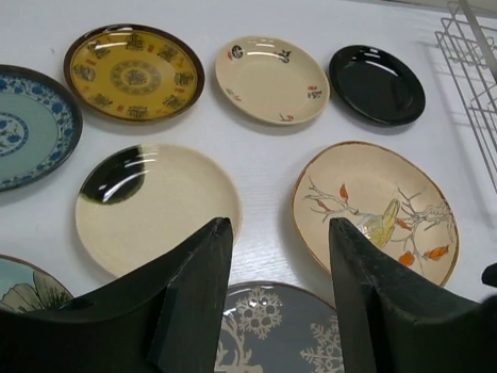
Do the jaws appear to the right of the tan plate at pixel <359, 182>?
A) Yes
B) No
B) No
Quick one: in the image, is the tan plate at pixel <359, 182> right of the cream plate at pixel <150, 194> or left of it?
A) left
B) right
B) right
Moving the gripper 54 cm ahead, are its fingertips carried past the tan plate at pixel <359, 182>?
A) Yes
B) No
A) Yes
